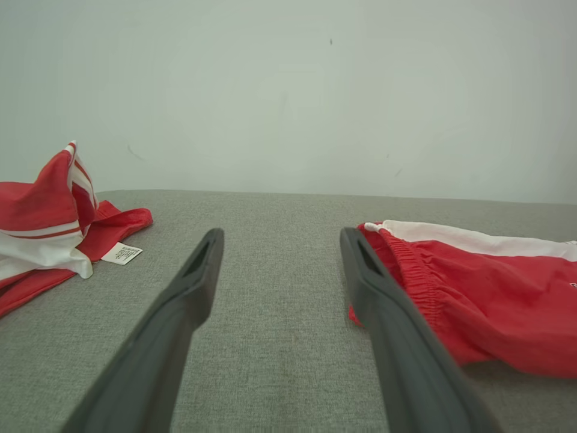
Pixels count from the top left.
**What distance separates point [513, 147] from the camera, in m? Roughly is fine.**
It's roughly 0.62 m from the lens.

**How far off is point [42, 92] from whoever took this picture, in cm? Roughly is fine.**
Roughly 51 cm.

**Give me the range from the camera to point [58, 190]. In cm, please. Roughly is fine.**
Approximately 21 cm.

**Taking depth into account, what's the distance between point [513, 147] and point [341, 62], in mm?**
Roughly 414 mm in a straight line.

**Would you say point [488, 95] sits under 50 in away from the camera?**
yes

